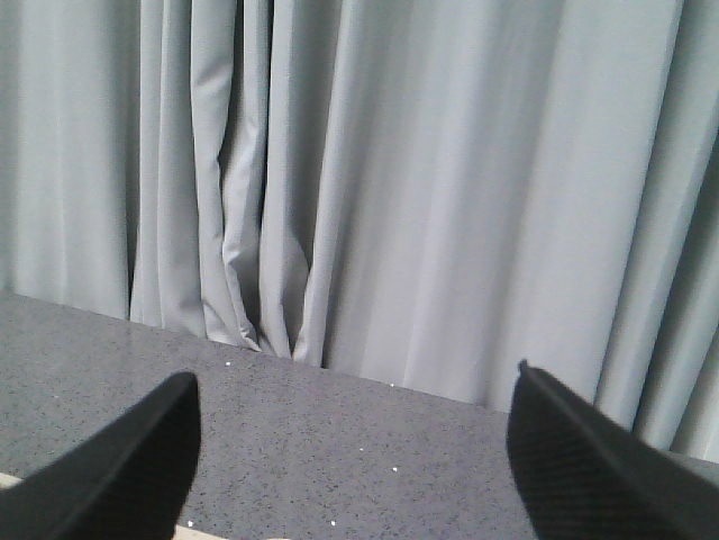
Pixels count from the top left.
[request] How far away from the viewer does the point at x=352, y=314 sit?
[reply] 74.1 cm
[request] How far away from the viewer does the point at x=685, y=173 sit?
[reply] 59.1 cm
[request] How far away from the viewer does the point at x=301, y=226 sit?
[reply] 70.2 cm
[request] How far away from the viewer does the point at x=591, y=467 sit?
[reply] 8.4 cm
[request] How far away from the viewer does the point at x=324, y=462 sit?
[reply] 55.5 cm
[request] How far away from the viewer does the point at x=655, y=351 sit?
[reply] 67.0 cm
[request] Depth estimate for the point at x=393, y=172, please.
[reply] 68.1 cm
[request] I want to know how far the point at x=685, y=173 is from the point at x=352, y=314.
[reply] 42.2 cm
